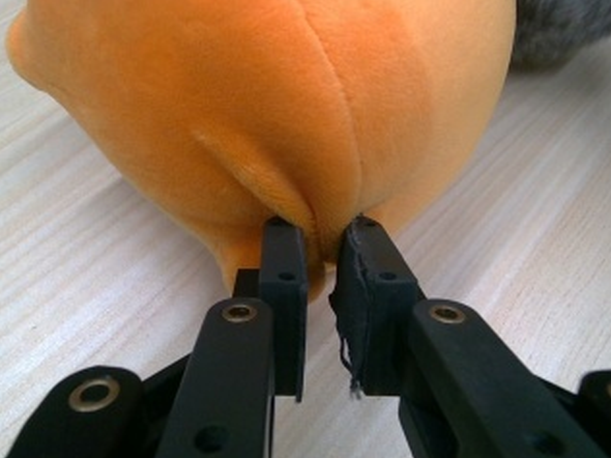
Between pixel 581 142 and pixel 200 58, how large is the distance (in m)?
0.18

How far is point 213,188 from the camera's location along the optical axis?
8.5cm

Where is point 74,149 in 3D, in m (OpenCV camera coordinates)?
(-0.094, -0.032, 0.165)

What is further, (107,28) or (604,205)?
(604,205)

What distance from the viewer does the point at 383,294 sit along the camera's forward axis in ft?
0.24

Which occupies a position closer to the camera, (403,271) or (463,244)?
(403,271)

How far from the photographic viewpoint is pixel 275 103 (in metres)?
0.07

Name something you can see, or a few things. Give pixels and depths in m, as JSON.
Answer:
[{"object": "orange fabric", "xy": [261, 113], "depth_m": 0.073}]

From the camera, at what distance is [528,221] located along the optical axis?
16.6 cm

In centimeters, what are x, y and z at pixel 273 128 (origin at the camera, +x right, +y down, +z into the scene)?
(-0.6, -1.8, 7.5)

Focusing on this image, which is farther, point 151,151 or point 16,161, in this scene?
point 16,161

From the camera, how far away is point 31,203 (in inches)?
5.93

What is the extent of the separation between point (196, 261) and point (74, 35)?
0.08 meters

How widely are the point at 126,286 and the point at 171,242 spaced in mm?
21

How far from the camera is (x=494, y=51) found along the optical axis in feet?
0.31

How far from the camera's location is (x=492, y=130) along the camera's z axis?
190 mm

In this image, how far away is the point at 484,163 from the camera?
17.9 centimetres

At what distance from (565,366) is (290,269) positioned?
11.3 cm
